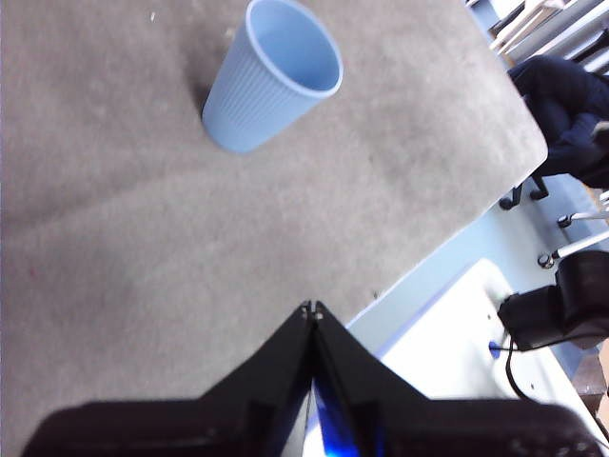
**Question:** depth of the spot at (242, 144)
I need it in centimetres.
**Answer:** Looks like 36.5 centimetres.

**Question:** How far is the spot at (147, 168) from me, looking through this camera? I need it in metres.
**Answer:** I'd say 0.322 metres.

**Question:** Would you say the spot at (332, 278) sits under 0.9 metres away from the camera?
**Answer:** Yes.

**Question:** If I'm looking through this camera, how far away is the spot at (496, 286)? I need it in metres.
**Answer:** I'd say 0.542 metres.

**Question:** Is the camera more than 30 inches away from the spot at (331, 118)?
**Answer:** No.

